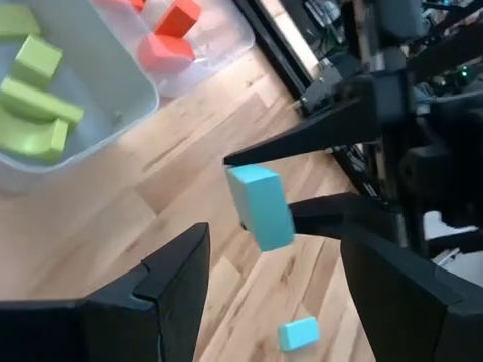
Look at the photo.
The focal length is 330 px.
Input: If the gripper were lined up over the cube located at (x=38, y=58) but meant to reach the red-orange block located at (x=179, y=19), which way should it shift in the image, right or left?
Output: Right.
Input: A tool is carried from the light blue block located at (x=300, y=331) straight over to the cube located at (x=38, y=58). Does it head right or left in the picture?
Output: Left.
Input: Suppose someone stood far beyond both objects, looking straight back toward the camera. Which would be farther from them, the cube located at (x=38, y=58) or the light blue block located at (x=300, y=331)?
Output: The cube.
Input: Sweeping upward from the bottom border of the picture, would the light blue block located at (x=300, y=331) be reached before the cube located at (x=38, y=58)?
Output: Yes.
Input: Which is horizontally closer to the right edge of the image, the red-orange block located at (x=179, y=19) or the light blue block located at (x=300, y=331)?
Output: The light blue block.
